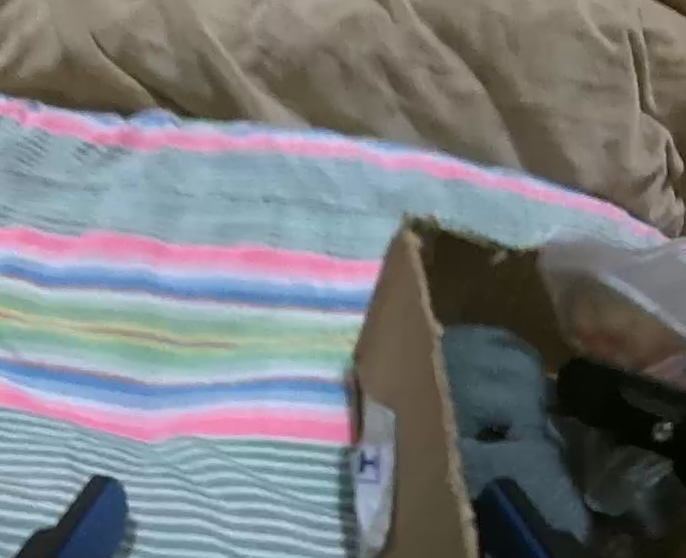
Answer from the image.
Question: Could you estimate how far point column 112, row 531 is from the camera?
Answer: approx. 9.1 centimeters

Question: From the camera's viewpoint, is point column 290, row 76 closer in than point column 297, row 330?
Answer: no

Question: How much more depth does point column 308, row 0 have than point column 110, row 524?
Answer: approx. 21.4 centimeters

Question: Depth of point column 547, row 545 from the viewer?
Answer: approx. 7.8 centimeters

